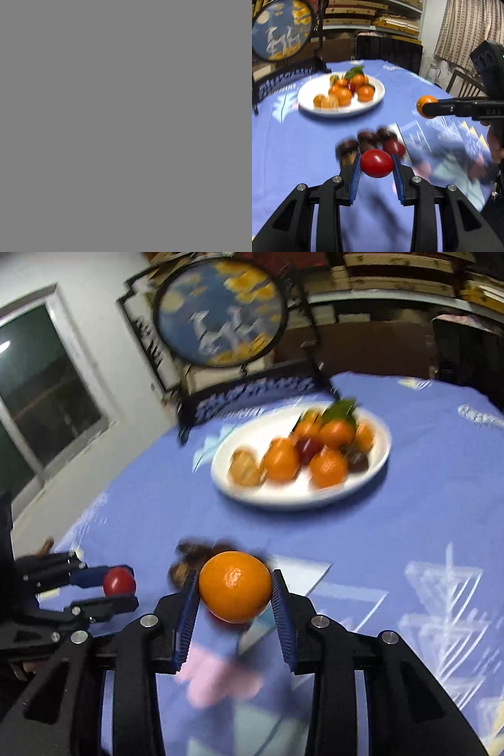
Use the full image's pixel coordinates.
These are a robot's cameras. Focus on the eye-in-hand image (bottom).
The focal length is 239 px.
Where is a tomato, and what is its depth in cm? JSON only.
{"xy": [119, 581], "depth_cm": 16.5}
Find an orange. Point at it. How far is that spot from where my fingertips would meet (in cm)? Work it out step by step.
Where the fingertips would meet: pixel (238, 581), depth ≈ 12.9 cm
Orange: pixel (235, 585), depth ≈ 10.6 cm
Ahead = object depth - fingertip depth = 10.6 - 12.9 = -2.3 cm
Right of the fingertips ≈ -0.1 cm
Down from the fingertips ≈ -0.5 cm
Straight-line distance = √(ahead² + right² + down²) = √((-2.3)² + (-0.1)² + (-0.5)²) = 2.4 cm
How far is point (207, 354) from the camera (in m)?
0.458
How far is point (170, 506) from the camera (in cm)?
36.5
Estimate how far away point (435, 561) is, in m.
0.162
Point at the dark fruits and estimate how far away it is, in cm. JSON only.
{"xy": [191, 558], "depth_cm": 23.4}
